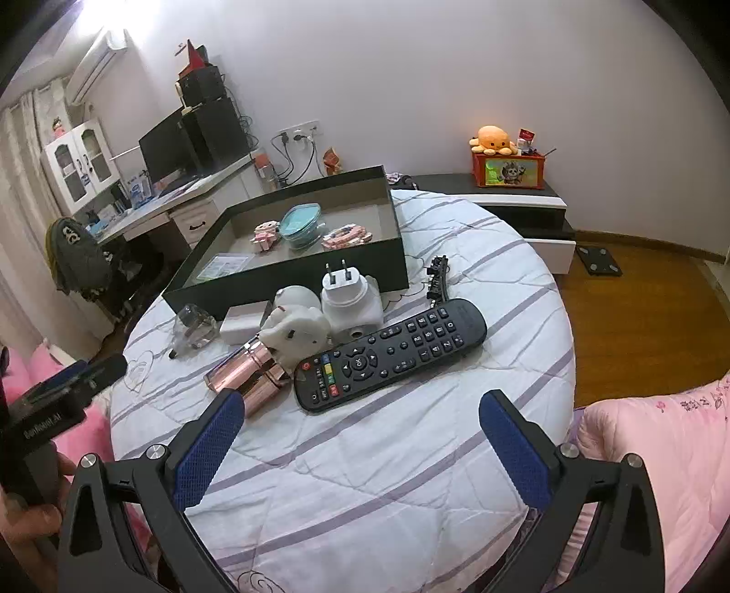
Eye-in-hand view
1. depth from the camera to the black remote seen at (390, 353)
20.2 centimeters
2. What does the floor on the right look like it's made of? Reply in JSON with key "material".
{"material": "wood"}
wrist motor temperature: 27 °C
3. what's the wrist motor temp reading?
27 °C
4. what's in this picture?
A gripper is in front of a round table with a striped cloth, holding a remote, a plug adapter, an open box and other small items, in a room with a desk and monitor behind.
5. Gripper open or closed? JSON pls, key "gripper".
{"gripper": "open"}
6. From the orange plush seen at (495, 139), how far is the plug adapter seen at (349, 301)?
115.6 centimeters
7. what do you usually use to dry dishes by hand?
A dish towel
